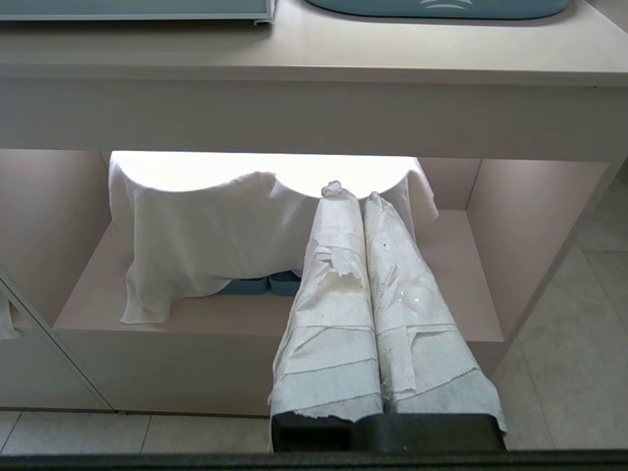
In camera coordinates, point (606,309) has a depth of 125.3 cm.
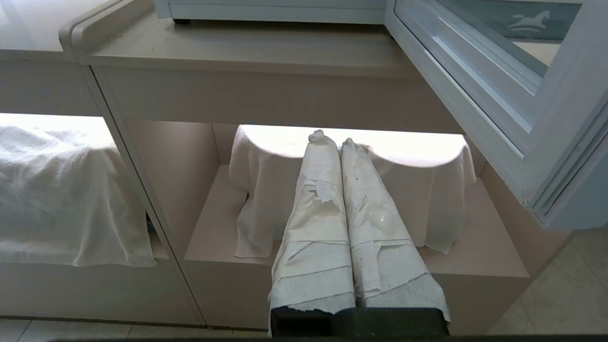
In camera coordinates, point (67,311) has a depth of 99.7 cm.
